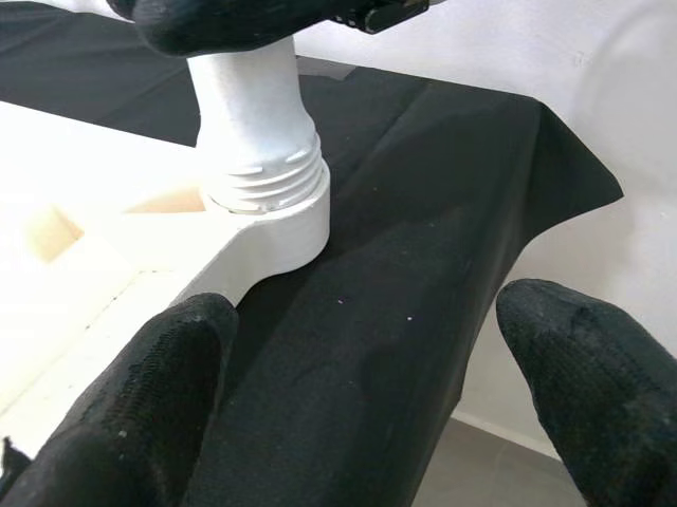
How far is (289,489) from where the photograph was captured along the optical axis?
18.6 centimetres

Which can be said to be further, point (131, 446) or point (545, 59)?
point (545, 59)

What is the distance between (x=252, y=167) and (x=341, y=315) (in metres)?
0.096

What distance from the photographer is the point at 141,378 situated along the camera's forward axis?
67 mm

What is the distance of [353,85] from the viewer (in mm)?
436

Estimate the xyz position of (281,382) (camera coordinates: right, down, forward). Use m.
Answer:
(-0.030, 0.066, 0.219)

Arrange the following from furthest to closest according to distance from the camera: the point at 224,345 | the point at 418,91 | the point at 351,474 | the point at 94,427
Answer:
the point at 418,91 → the point at 351,474 → the point at 224,345 → the point at 94,427

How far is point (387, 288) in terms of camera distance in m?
0.260

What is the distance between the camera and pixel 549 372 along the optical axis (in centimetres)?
8.0

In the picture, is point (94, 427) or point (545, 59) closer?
point (94, 427)

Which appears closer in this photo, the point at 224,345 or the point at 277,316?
the point at 224,345

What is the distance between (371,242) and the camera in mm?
286

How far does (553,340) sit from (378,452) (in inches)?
5.61

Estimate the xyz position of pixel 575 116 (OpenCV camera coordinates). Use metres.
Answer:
(0.255, -0.148, 0.465)

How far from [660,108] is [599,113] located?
0.172ft

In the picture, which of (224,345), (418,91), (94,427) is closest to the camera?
(94,427)

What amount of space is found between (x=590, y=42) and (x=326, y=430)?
434 mm

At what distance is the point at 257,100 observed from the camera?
198 millimetres

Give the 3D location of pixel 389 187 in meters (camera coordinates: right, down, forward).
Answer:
(0.036, -0.050, 0.327)

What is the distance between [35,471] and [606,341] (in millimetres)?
86

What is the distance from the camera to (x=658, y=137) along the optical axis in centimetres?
44.3

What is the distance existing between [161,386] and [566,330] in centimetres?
7.1

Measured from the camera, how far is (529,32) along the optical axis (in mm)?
428
